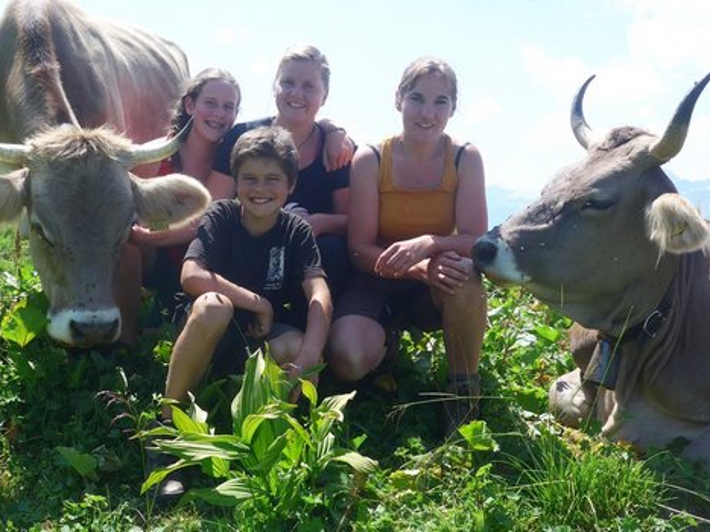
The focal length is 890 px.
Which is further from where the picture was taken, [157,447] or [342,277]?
[342,277]

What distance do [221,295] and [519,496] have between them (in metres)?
1.70

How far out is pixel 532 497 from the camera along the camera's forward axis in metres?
3.98

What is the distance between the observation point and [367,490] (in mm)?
3920

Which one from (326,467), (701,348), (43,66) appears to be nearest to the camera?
(326,467)

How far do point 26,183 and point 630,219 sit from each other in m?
3.40

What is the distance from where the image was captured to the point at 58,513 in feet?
13.1

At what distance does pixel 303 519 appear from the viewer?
3.59 metres

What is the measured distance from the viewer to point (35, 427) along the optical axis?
476cm

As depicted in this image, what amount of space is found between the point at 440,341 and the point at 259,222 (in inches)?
62.4

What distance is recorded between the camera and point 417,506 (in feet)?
12.6

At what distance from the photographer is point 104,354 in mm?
5249

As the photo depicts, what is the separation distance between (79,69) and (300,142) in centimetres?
171

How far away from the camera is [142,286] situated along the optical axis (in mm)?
6106

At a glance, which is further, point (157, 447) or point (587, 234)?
point (587, 234)

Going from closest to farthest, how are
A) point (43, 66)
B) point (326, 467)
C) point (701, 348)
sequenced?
point (326, 467), point (701, 348), point (43, 66)

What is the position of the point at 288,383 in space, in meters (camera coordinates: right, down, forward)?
(-0.31, 0.54, 4.06)

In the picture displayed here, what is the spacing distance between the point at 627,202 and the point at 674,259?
436 millimetres

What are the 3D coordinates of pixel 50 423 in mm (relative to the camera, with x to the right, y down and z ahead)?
(-1645, 851, 4765)

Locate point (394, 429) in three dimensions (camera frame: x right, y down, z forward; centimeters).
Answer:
(22, 90, 495)

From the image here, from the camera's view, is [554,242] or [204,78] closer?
[554,242]

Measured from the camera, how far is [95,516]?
12.8 ft

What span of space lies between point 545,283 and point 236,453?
6.80ft
